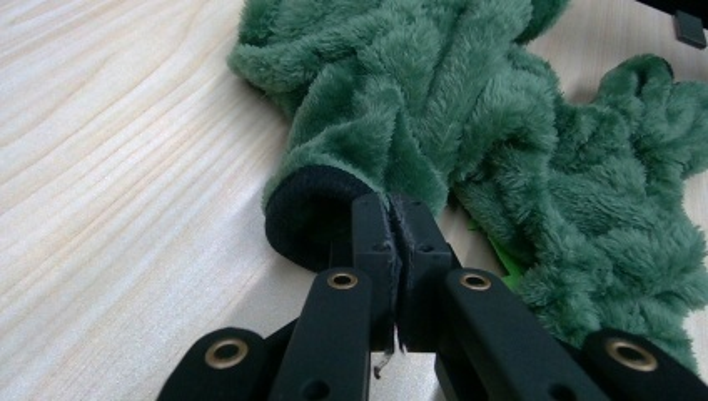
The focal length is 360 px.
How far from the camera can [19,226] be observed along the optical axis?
0.400 feet

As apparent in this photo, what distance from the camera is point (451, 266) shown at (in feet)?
0.26

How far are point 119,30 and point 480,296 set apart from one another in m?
0.21

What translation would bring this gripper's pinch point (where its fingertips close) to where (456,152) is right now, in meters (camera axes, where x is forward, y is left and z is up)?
(0.022, -0.029, 0.025)

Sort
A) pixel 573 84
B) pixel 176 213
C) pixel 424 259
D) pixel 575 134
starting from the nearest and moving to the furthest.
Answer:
1. pixel 424 259
2. pixel 176 213
3. pixel 575 134
4. pixel 573 84

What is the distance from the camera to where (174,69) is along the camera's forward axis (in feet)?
0.56

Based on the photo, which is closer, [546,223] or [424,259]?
[424,259]

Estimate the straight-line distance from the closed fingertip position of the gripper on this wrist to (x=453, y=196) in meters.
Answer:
0.06

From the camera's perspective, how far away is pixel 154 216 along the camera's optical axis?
132 millimetres

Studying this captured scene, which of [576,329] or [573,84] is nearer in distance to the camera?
[576,329]

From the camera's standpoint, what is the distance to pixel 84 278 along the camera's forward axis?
11.7 cm

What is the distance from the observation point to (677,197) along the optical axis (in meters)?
0.16

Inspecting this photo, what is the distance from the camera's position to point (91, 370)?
0.10 m

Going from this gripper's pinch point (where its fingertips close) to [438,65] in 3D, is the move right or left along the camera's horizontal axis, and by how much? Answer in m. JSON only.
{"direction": "right", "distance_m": 0.021}

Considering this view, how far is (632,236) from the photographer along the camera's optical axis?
4.99 inches

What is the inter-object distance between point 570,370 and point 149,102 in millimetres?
175

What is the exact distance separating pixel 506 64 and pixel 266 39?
3.92 inches

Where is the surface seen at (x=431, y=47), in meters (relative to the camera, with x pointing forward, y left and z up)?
(0.127, -0.027, 0.054)

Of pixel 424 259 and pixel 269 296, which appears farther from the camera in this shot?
pixel 269 296

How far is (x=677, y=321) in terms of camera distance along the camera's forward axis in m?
0.13

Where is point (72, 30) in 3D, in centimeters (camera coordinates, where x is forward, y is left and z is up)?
(17.3, 13.6, 8.2)

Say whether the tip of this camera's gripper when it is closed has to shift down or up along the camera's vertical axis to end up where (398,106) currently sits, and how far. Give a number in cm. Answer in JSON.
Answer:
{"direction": "up", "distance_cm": 3.9}

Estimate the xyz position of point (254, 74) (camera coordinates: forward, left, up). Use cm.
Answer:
(15.1, 4.2, 5.3)

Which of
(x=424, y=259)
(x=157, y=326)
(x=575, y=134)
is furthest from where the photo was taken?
(x=575, y=134)

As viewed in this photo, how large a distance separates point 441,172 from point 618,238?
0.07 m

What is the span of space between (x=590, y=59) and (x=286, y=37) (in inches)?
8.26

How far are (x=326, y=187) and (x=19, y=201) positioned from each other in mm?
115
